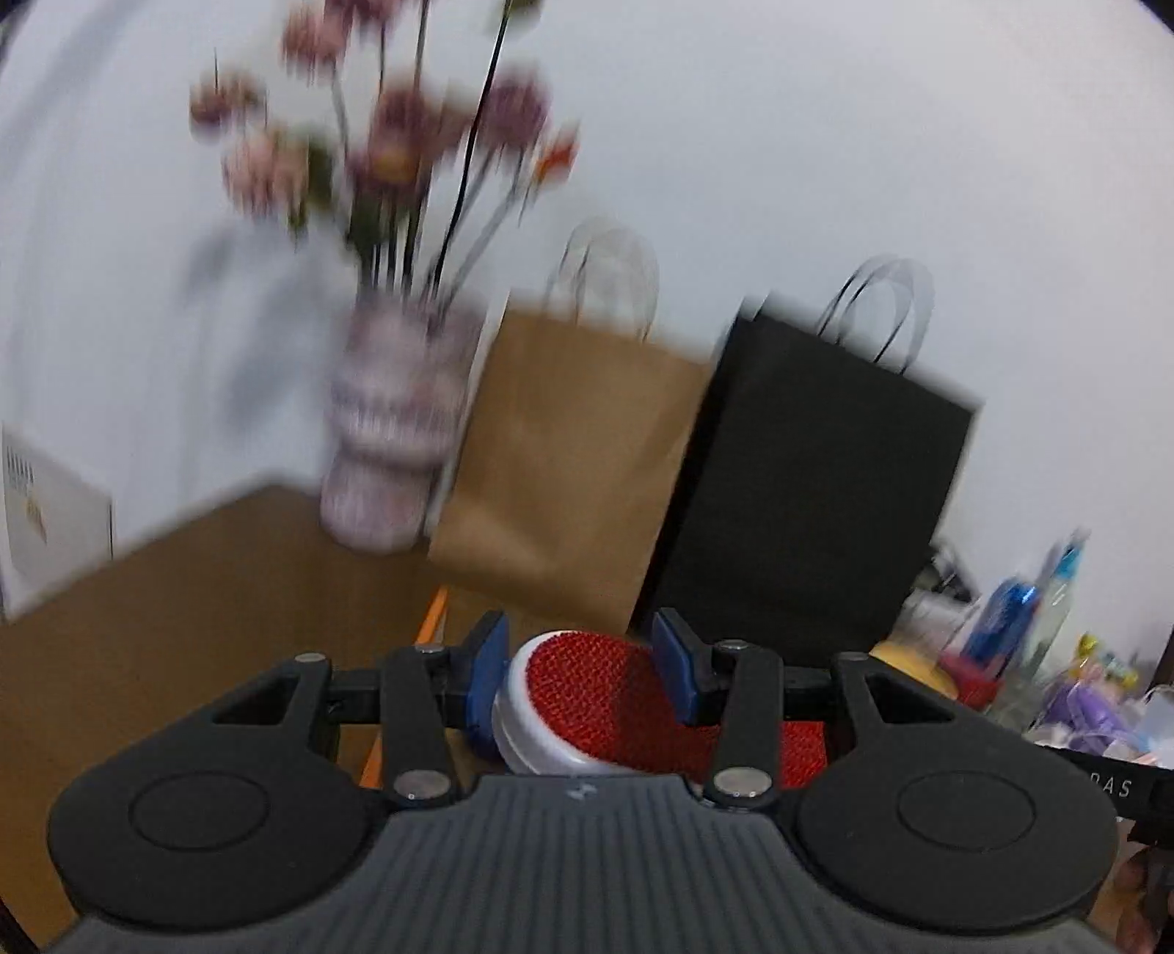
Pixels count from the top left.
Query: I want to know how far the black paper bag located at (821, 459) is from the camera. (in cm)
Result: 44.7 centimetres
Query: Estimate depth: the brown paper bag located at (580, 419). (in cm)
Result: 49.4 centimetres
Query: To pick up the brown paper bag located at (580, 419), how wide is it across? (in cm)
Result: 20.3 centimetres
